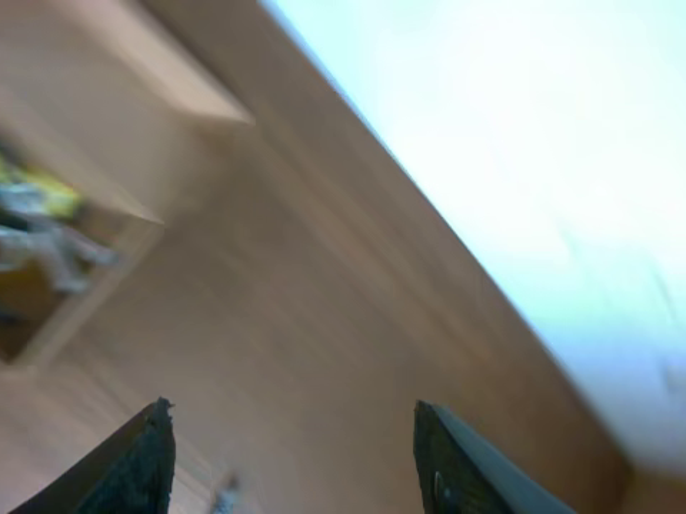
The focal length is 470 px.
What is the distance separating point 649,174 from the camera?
0.41 meters

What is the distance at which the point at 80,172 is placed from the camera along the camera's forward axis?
1.283 feet

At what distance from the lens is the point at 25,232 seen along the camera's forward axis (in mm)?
361

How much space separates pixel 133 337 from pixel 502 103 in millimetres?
397

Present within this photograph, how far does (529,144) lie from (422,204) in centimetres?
16.5

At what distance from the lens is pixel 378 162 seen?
1.858 feet

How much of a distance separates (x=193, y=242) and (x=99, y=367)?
0.462 ft

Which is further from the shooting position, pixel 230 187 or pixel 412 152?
pixel 412 152

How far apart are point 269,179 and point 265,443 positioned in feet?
0.88

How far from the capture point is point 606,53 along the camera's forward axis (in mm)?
359

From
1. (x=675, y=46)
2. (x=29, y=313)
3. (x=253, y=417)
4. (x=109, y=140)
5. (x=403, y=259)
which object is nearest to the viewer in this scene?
(x=675, y=46)

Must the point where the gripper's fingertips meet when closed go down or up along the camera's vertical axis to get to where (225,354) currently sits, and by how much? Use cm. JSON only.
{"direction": "down", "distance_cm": 6.1}

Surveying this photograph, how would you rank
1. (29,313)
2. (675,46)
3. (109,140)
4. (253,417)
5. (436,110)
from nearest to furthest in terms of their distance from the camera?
(675,46)
(29,313)
(109,140)
(253,417)
(436,110)

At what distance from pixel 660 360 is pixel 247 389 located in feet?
1.56

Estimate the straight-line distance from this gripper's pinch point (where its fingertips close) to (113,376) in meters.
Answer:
0.36

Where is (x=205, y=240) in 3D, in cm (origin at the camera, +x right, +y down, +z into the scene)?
(-13.6, -1.6, 44.5)

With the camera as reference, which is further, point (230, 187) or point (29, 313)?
point (230, 187)

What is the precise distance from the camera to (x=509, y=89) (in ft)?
1.39

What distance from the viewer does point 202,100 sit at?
410 millimetres

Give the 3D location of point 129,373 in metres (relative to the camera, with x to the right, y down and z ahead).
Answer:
(-0.190, 0.104, 0.394)

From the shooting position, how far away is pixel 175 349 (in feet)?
1.37

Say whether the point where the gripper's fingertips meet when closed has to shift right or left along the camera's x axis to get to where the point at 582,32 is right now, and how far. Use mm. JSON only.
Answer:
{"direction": "right", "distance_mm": 185}

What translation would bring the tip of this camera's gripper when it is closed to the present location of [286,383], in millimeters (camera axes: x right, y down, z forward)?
(-49, 95, 376)

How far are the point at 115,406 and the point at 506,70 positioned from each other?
447 millimetres

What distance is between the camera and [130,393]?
0.39 meters

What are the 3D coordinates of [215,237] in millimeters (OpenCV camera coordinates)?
(-127, -19, 450)

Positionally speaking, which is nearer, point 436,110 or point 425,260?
point 436,110
